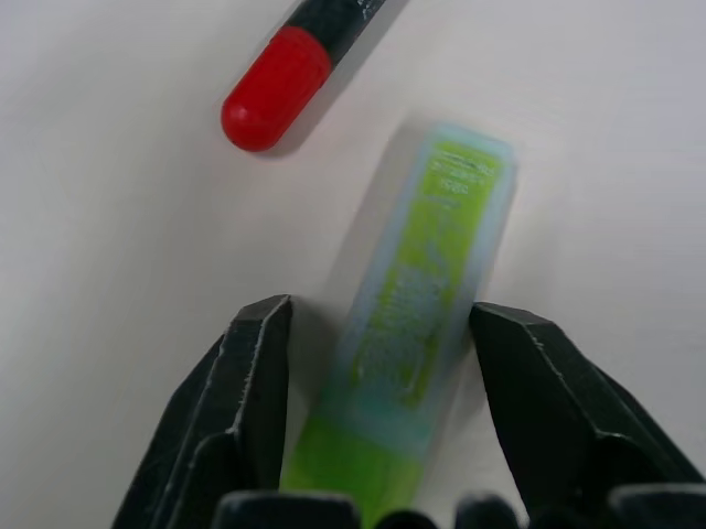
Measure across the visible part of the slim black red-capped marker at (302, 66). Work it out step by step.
Real size ≈ 1.7 cm
Endpoints: (270, 42), (323, 82)
Apparent size = √((323 - 270)² + (82 - 42)²) = 66 px
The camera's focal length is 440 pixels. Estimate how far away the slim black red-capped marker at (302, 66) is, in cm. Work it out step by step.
Distance = focal length · real size / apparent size = 440 · 1.7 / 66 = 11.3 cm
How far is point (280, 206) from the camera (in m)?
0.120
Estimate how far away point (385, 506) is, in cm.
8.8
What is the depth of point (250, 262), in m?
0.115
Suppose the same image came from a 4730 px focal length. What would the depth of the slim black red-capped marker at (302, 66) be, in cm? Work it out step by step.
Distance = focal length · real size / apparent size = 4730 · 1.7 / 66 = 121.8 cm
